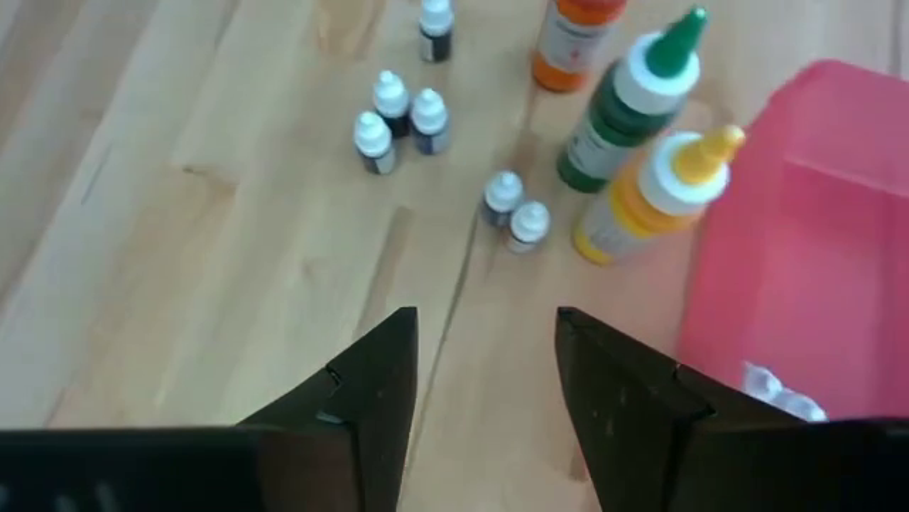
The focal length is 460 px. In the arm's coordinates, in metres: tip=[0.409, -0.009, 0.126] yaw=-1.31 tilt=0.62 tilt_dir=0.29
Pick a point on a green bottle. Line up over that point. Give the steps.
Green bottle: pixel (624, 98)
Spot straight below the gripper: (476, 359)
Gap right in the image ≈ 0.054 m
Gap up in the image ≈ 0.095 m
Image right, in the arm's axes = (cos(yaw), sin(yaw)) = (cos(-1.31), sin(-1.31)) = (0.258, -0.966)
Image up, in the arm's axes = (-sin(yaw), cos(yaw)) = (0.966, 0.258)
Move = gap right × image right + gap up × image up = 0.054 × (0.258, -0.966) + 0.095 × (0.966, 0.258) = (0.106, -0.028) m
Goal = tip + move = (0.409, -0.009) + (0.106, -0.028) = (0.515, -0.037) m
Length of the move = √(0.106² + (-0.028)²) = 0.110 m
Lined up to begin with (within 0.02 m)? 0.110 ≥ 0.02, so no
